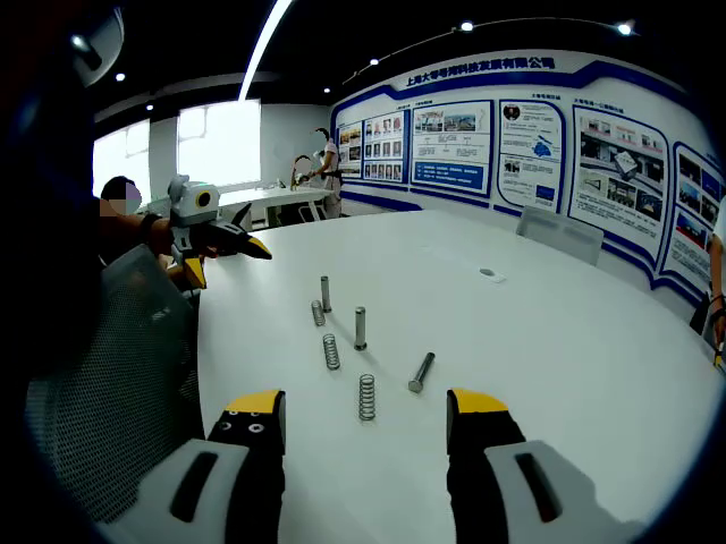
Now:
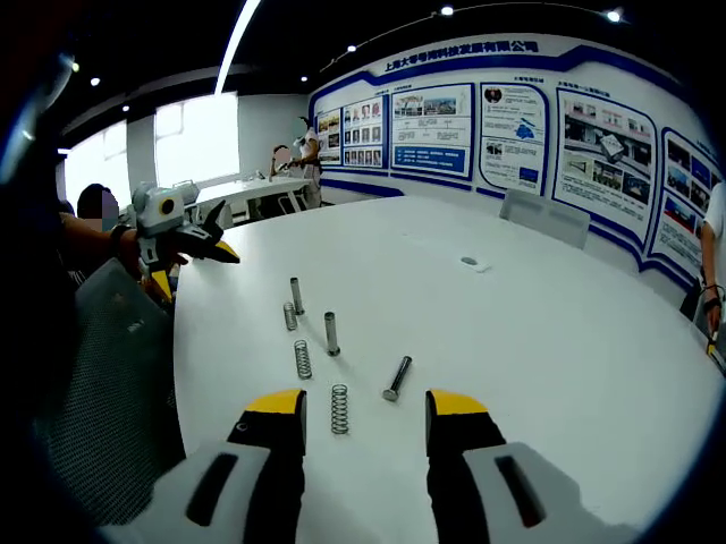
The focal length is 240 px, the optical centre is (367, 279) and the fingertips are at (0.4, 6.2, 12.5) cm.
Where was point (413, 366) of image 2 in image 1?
[435, 362]
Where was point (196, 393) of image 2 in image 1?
[219, 380]
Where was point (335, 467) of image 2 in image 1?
[359, 453]
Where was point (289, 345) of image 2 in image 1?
[317, 338]
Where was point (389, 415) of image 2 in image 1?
[413, 405]
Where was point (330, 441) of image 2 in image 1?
[357, 427]
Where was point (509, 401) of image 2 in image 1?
[525, 399]
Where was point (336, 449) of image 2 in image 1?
[362, 435]
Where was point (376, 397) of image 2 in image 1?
[400, 388]
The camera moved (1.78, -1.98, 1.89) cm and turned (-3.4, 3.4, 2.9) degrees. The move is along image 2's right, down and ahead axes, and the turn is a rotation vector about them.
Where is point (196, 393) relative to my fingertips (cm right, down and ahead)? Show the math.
Match in image 1: (219, 380)
Lens distortion: too large to triangulate
Depth by eye ≈ 20.3 cm
Right of the camera ≈ -19.8 cm
Down from the camera ≈ 13.3 cm
Offset = (right, down, depth) − fingertips = (-19.8, 13.3, 20.3) − (0.4, 6.2, 12.5) = (-20.2, 7.1, 7.8) cm
Between the fingers? no
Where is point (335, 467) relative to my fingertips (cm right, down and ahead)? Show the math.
Match in image 1: (359, 453)
Lens distortion: too large to triangulate
Depth by eye ≈ 15.7 cm
Right of the camera ≈ -2.7 cm
Down from the camera ≈ 16.0 cm
Offset = (right, down, depth) − fingertips = (-2.7, 16.0, 15.7) − (0.4, 6.2, 12.5) = (-3.1, 9.8, 3.2) cm
Between the fingers? no
